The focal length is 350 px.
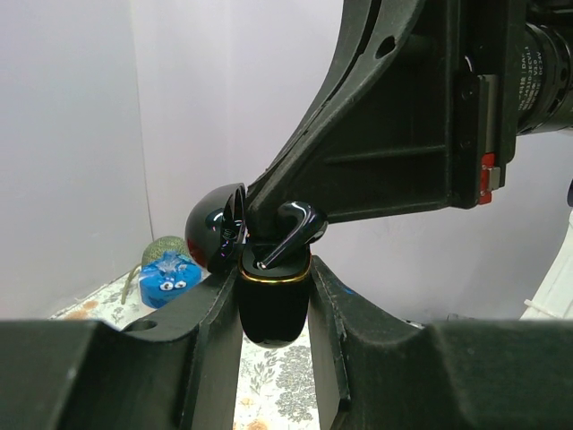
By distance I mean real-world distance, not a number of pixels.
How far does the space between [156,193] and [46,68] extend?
1.170ft

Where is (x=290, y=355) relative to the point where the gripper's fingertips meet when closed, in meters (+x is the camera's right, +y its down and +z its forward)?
(0.020, 0.218, 0.456)

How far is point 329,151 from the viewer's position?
13.0cm

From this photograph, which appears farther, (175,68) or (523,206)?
(175,68)

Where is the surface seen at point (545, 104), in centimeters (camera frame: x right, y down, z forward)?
(12.5, -5.3, 16.2)

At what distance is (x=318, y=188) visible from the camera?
131 millimetres

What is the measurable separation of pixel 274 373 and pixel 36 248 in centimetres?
50.3

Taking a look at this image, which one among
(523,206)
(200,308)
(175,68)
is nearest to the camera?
(200,308)

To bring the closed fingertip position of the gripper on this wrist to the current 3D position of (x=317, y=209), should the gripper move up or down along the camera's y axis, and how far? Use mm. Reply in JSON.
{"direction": "up", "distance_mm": 21}

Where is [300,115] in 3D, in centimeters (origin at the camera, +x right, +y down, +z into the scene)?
(4.1, -20.3, 69.1)

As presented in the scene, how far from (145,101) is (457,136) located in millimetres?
815

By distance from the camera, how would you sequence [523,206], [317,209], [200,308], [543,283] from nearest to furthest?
[200,308] → [317,209] → [543,283] → [523,206]

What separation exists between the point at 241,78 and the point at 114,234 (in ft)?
1.53

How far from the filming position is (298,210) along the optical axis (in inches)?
4.80

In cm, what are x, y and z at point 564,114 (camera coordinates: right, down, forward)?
(14.8, -5.4, 18.0)

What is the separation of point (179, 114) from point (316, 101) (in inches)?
28.12

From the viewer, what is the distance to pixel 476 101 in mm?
127

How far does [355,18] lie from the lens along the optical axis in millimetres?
149

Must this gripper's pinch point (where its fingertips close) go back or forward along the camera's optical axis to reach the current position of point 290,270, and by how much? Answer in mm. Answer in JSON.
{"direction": "back", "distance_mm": 36}

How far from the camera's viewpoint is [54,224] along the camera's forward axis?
68.5 cm

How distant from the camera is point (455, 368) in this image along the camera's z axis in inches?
1.25

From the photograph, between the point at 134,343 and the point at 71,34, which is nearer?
the point at 134,343

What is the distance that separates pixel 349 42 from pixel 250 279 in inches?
4.26

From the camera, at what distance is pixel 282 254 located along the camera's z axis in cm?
11.5

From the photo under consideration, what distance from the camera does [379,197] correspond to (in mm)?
140

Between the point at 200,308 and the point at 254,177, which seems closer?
the point at 200,308

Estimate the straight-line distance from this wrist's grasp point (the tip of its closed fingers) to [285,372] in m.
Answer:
0.48
